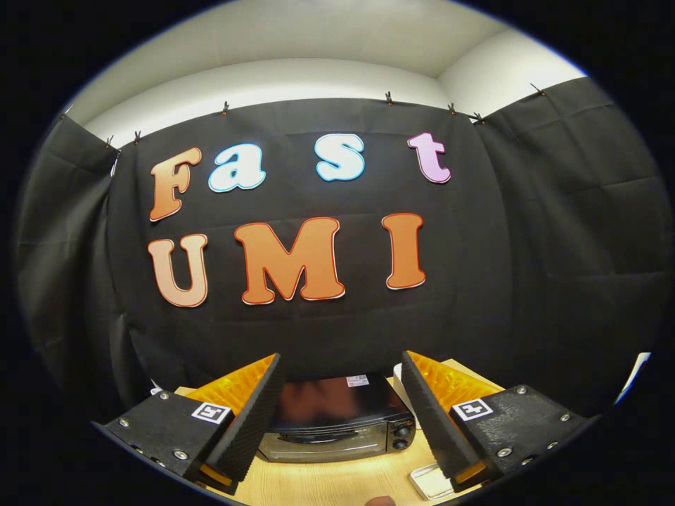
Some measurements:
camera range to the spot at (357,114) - 81 cm
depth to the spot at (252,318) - 72 cm
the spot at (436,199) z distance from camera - 82 cm
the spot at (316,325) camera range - 74 cm
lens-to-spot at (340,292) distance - 75 cm
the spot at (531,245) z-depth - 75 cm
